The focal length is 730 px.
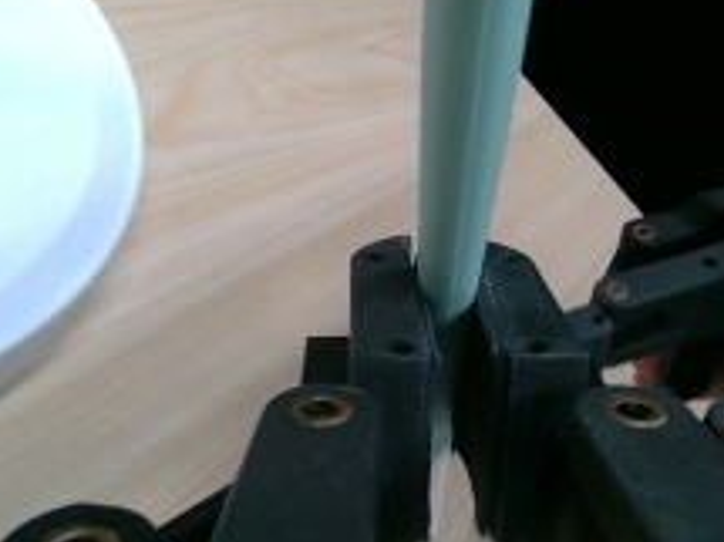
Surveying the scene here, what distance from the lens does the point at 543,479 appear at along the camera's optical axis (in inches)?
3.29

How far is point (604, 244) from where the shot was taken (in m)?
0.399

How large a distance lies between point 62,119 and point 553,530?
17.1 centimetres

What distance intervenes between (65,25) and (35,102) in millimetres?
36

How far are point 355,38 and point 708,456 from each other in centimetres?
32.1

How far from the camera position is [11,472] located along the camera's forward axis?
0.152m

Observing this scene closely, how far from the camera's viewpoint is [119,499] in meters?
0.162

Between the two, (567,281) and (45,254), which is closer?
(45,254)

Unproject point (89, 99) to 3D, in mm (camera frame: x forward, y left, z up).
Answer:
(210, 77, 48)

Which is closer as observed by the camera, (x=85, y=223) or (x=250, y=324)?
(x=85, y=223)

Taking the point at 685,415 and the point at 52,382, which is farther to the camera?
the point at 52,382

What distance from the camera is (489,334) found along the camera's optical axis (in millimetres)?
87

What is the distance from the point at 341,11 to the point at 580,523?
0.327 m

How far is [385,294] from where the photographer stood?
96mm

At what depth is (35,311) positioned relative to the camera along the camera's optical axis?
0.164 metres

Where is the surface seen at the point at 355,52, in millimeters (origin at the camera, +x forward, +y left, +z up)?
(351, 3, 104)

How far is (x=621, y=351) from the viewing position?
0.517ft
